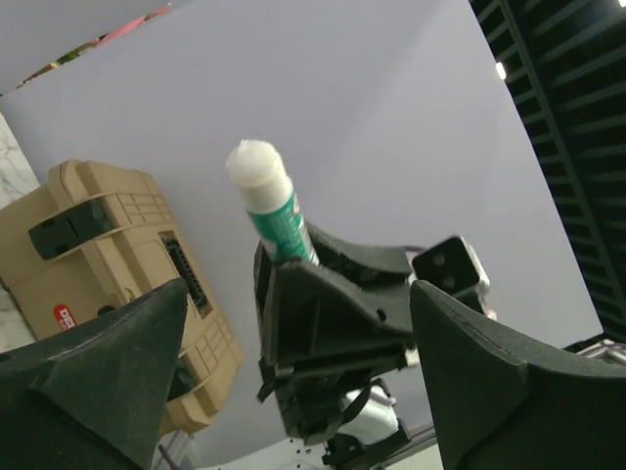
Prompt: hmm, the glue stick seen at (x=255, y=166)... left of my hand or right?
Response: Left.

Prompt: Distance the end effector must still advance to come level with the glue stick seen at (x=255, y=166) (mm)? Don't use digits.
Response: Fourteen millimetres.

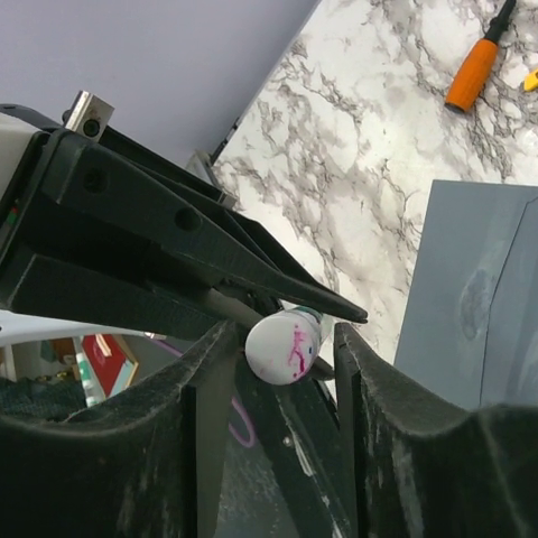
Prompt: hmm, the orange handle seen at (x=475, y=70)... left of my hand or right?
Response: Right.

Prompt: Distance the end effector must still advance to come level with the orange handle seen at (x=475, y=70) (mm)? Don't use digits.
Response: Three hundred eighteen millimetres.

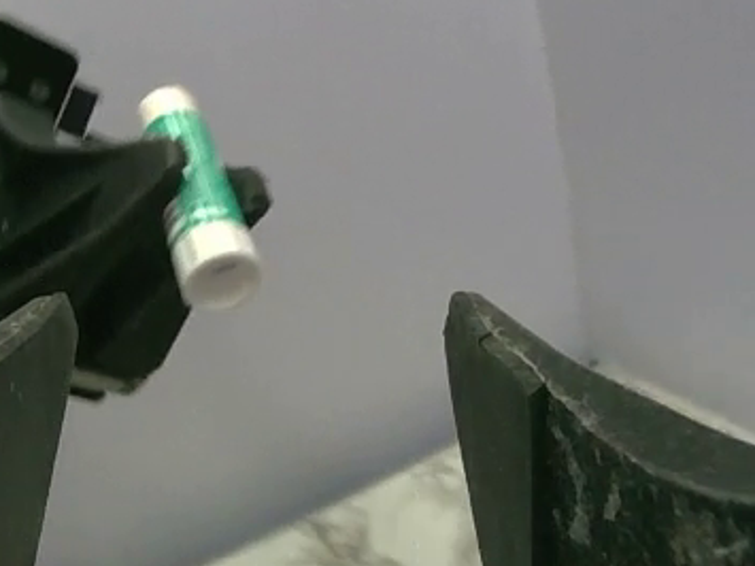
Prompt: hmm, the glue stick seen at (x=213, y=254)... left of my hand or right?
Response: Left.

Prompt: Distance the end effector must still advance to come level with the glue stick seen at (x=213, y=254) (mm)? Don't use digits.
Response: Thirty-five millimetres.

